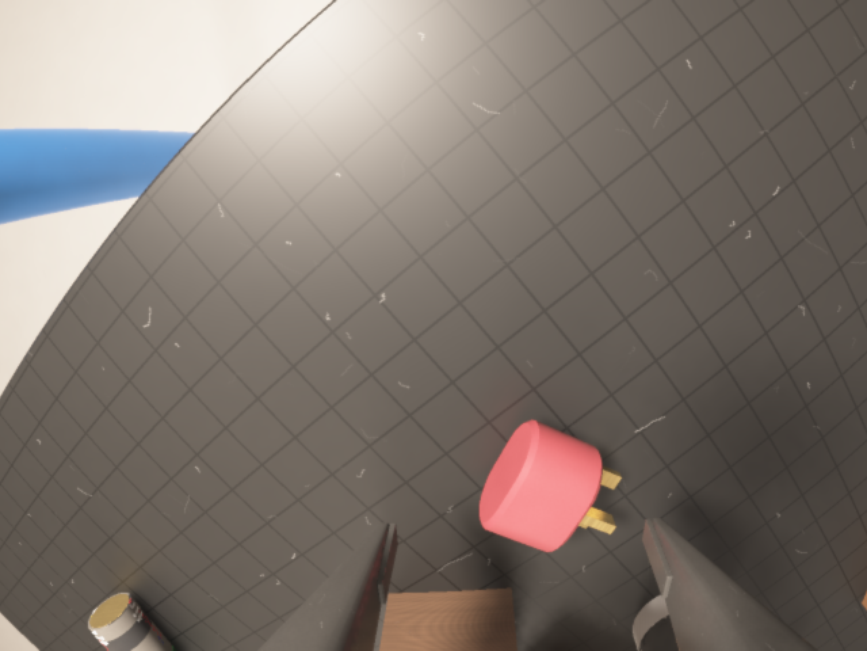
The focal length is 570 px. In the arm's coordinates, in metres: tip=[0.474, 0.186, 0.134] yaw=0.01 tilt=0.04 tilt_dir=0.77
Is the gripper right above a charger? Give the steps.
Charger: pixel (545, 488)
Where the gripper would land: (508, 437)
Error right in the picture ≈ 0.011 m
Error up in the picture ≈ -0.002 m
Picture right, in the arm's axes = (cos(yaw), sin(yaw)) = (cos(0.01), sin(0.01)) = (1.000, 0.010)
Picture up, in the arm's axes = (-sin(yaw), cos(yaw)) = (-0.010, 1.000)
Move = error right * picture right + error up * picture up = 0.011 * (1.000, 0.010) + (-0.002) * (-0.010, 1.000) = (0.011, -0.002) m
Goal = tip + move = (0.474, 0.186) + (0.011, -0.002) = (0.485, 0.184) m
Distance to move = sqrt(0.011^2 + (-0.002)^2) = 0.011 m
Lined up (within 0.02 m)? 0.011 < 0.02, so yes
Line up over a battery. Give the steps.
Battery: pixel (126, 627)
Where the gripper would land: (508, 437)
Error right in the picture ≈ -0.200 m
Error up in the picture ≈ -0.110 m
Picture right, in the arm's axes = (cos(yaw), sin(yaw)) = (cos(0.01), sin(0.01)) = (1.000, 0.010)
Picture up, in the arm's axes = (-sin(yaw), cos(yaw)) = (-0.010, 1.000)
Move = error right * picture right + error up * picture up = -0.200 * (1.000, 0.010) + (-0.110) * (-0.010, 1.000) = (-0.199, -0.112) m
Goal = tip + move = (0.474, 0.186) + (-0.199, -0.112) = (0.275, 0.074) m
Distance to move = sqrt((-0.199)^2 + (-0.112)^2) = 0.228 m
Lined up already (within 0.02 m)? 0.228 >= 0.02, so no
